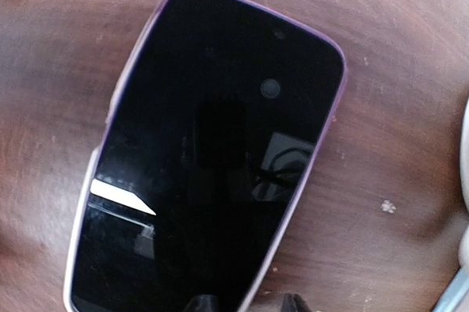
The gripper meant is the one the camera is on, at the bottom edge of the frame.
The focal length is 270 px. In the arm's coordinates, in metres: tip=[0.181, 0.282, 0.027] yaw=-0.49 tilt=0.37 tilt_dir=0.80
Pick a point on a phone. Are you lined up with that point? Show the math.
Phone: at (230, 87)
Going straight down, the gripper lands at: (244, 299)
Offset right in the image ≈ -0.003 m
Offset up in the image ≈ 0.081 m
Image right, in the arm's axes = (cos(yaw), sin(yaw)) = (cos(-0.49), sin(-0.49)) = (0.882, -0.471)
Image up, in the arm's axes = (-sin(yaw), cos(yaw)) = (0.471, 0.882)
Move = offset right · image right + offset up · image up = -0.003 · (0.882, -0.471) + 0.081 · (0.471, 0.882) = (0.036, 0.073) m
Goal = tip + move = (0.181, 0.282) + (0.036, 0.073) = (0.217, 0.355) m
Distance to move = √(0.036² + 0.073²) = 0.081 m
Lined up (within 0.02 m)? 0.081 ≥ 0.02, so no
